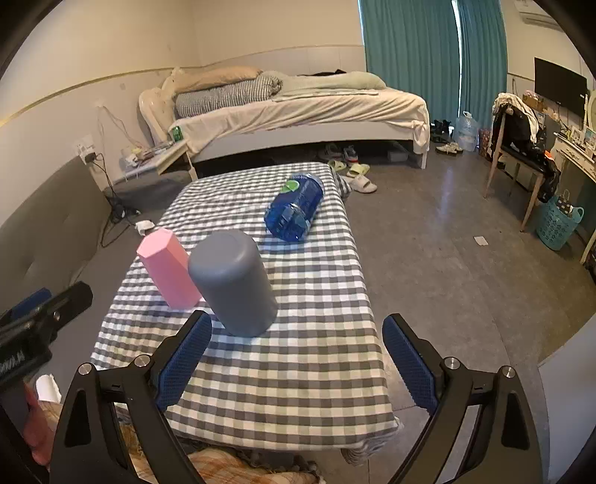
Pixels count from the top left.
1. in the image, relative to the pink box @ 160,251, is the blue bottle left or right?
right
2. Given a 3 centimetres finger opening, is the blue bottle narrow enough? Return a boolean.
false
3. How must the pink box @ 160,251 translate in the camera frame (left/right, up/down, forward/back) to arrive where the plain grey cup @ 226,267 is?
9.4 centimetres right, 1.4 centimetres down, 3.9 centimetres back
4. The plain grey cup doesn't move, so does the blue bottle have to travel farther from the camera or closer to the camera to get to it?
closer
